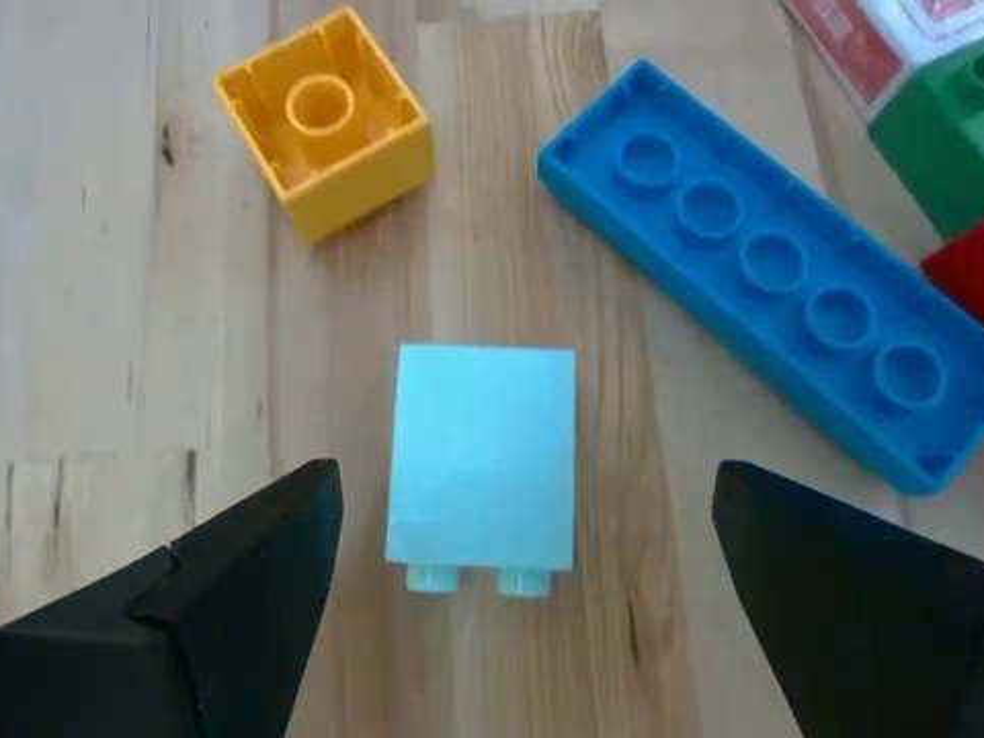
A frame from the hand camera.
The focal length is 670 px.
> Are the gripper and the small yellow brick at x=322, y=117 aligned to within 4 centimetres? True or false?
False.
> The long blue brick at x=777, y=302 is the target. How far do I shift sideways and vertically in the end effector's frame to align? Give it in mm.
48 millimetres right / 25 millimetres up.
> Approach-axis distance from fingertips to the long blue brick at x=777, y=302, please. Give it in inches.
1.2 inches.
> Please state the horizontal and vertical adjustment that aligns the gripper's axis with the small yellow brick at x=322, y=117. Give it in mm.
41 millimetres left / 59 millimetres up.
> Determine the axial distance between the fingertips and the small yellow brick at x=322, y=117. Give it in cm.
4.5 centimetres.
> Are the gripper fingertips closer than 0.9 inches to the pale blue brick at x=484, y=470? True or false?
True.
